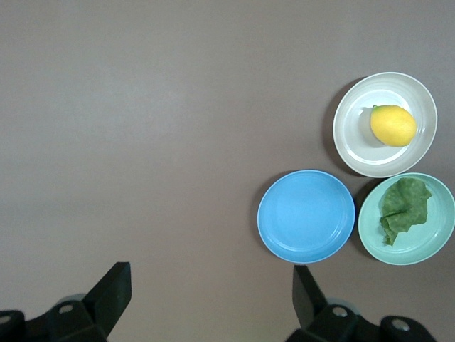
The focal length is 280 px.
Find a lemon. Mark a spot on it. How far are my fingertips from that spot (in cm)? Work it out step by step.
Where the fingertips would meet: at (212, 278), depth ≈ 16.4 cm
Lemon: at (394, 126), depth ≈ 48.4 cm
Forward = object depth − fingertip depth = 48.4 − 16.4 = 32.0 cm
Right of the fingertips ≈ 30.1 cm
Down from the fingertips ≈ -14.6 cm
Distance = √(forward² + right² + down²) = √(32.0² + 30.1² + (-14.6)²) = 46.3 cm
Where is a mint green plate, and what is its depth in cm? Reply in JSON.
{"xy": [414, 246], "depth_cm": 58.4}
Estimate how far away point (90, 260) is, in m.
0.601
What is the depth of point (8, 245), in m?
0.595
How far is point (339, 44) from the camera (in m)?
0.515
